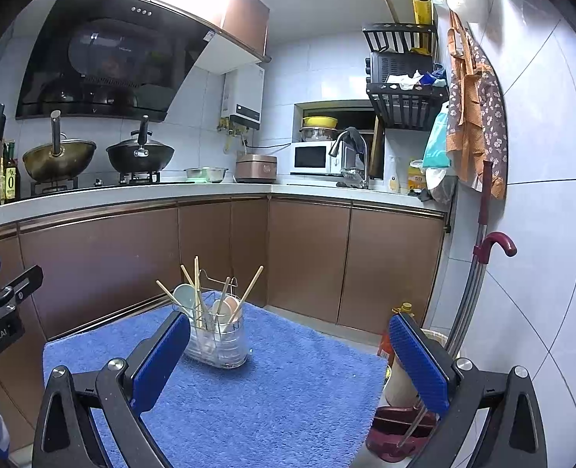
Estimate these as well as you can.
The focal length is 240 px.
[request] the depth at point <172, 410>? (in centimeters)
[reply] Approx. 27.6cm
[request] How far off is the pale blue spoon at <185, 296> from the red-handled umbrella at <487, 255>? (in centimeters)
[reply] Approx. 60.0cm
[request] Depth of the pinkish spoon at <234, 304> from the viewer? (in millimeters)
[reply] Approx. 407mm
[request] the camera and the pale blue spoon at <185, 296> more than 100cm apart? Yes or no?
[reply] No
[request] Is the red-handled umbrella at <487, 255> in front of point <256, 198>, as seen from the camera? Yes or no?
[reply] Yes
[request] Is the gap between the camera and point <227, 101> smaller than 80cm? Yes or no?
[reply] No
